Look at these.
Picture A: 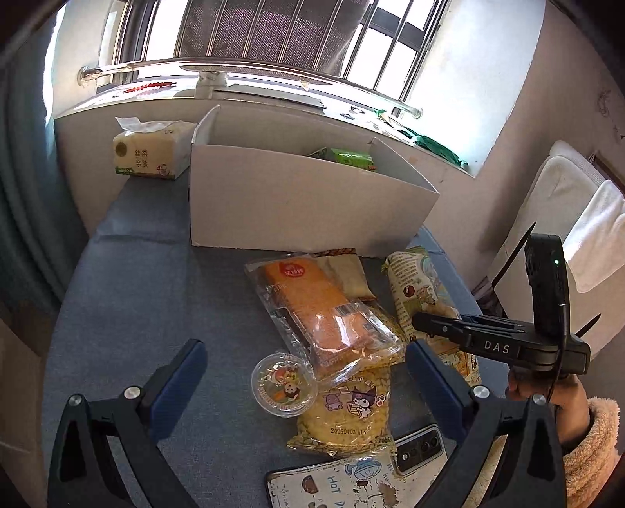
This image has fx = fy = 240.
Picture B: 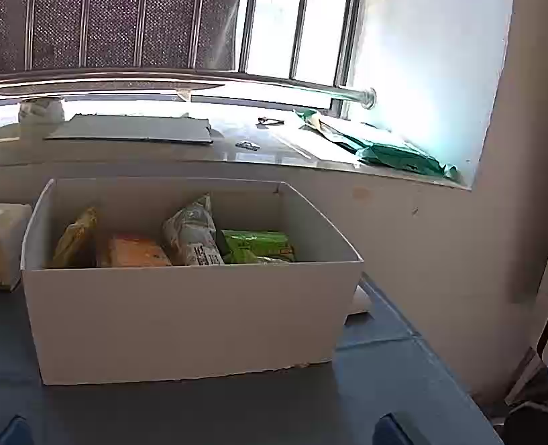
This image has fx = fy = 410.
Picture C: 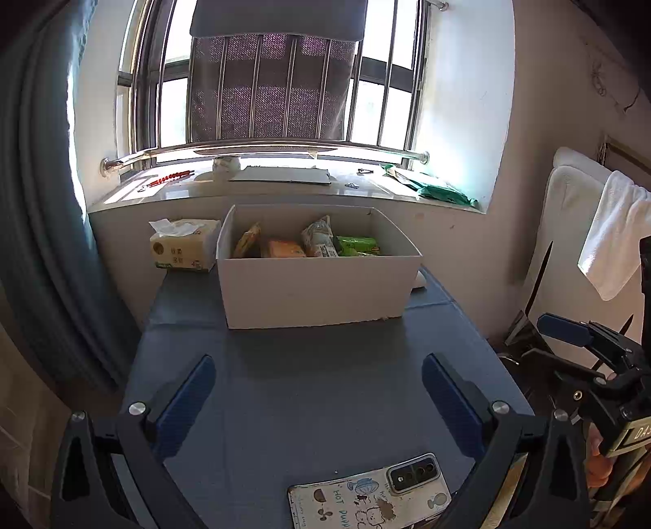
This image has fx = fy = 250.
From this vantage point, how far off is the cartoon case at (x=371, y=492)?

0.176 meters.

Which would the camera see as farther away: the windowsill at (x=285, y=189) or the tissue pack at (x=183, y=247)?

The windowsill.

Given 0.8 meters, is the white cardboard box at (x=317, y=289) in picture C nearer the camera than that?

Yes.

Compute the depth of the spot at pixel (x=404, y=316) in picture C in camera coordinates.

0.413 meters.

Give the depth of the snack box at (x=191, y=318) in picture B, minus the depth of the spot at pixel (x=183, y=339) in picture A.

0.142 meters.

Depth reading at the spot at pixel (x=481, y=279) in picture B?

0.916 meters.

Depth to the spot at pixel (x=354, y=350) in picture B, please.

0.432 meters.

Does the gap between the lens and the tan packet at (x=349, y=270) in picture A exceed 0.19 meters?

Yes.

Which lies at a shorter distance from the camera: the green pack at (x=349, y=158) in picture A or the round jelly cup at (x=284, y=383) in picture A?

The round jelly cup.

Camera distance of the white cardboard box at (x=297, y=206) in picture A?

0.241 meters.

